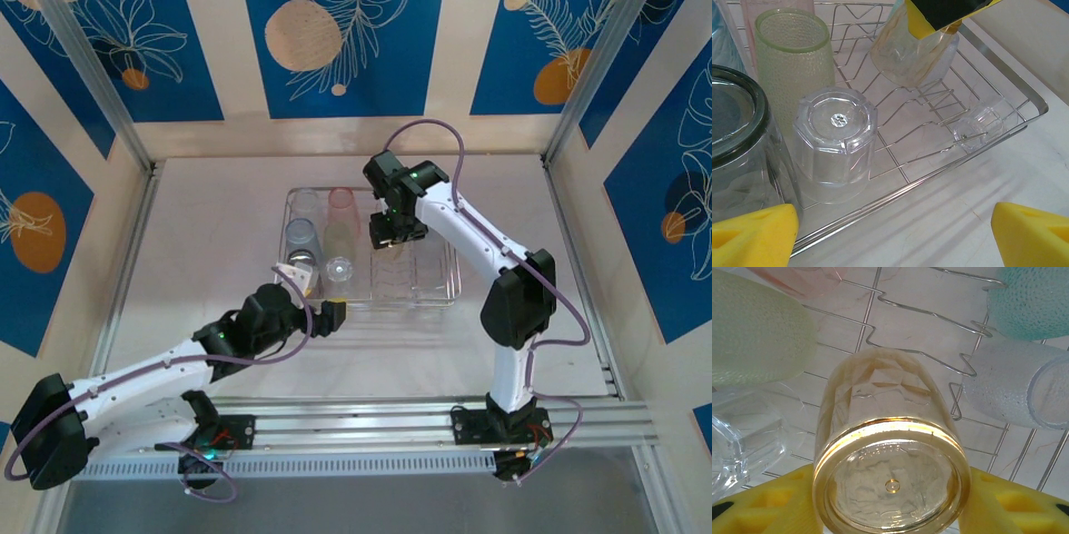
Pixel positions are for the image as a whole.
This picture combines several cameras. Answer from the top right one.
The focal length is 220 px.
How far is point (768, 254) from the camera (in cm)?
7.4
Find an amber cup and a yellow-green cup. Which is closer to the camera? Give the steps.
Amber cup: at (913, 55), depth ≈ 21.9 cm
Yellow-green cup: at (795, 72), depth ≈ 18.3 cm
Comparison: 18.3 < 21.9
Closer: yellow-green cup
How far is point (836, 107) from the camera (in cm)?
17.7
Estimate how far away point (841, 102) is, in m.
0.182
